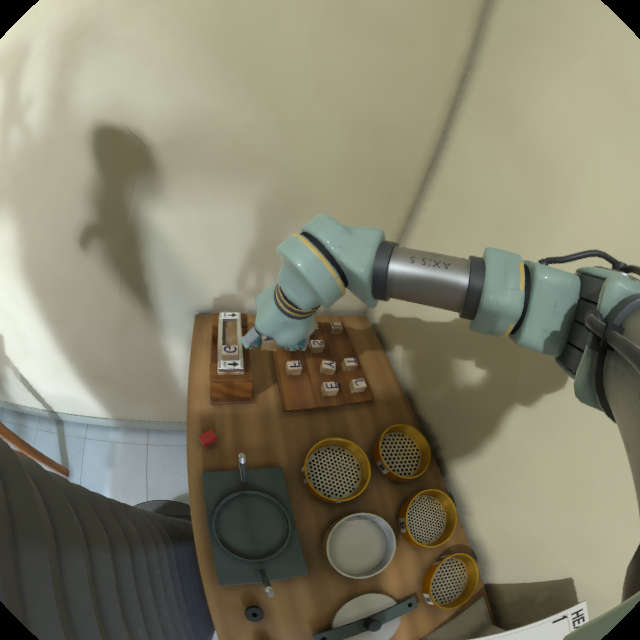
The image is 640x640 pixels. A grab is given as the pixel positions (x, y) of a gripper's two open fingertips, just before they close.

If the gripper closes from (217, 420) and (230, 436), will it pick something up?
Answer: No

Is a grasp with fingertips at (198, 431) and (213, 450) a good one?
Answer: Yes

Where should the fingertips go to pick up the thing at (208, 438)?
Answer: [[203, 429], [214, 448]]

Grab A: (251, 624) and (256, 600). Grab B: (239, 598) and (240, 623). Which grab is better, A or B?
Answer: A

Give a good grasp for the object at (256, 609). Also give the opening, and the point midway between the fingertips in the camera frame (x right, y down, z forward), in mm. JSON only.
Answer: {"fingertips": [[237, 611], [270, 612]], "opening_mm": 51, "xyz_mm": [-100, 444, 194]}

